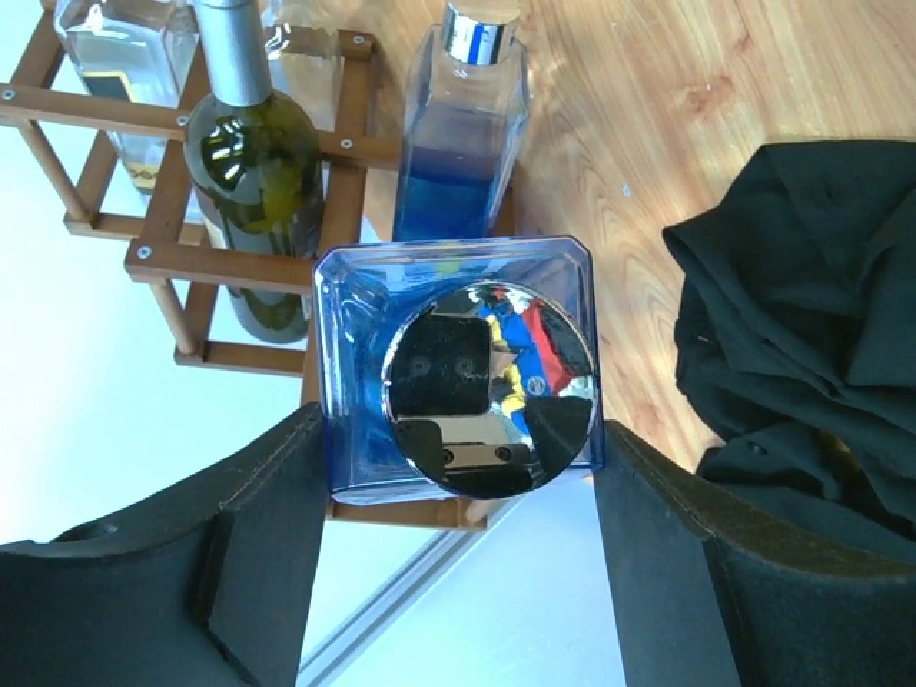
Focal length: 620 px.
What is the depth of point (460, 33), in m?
0.279
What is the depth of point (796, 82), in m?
0.265
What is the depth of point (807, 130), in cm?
27.4
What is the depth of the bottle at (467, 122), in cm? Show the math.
Physical size: about 6.3 cm
Edges: (405, 116), (523, 128)
Size in the image = sqrt((523 - 405)^2 + (128 - 116)^2) = 119 px
Depth = focal length * physical size / size in the image = 620 * 6.3 / 119 = 32.8 cm
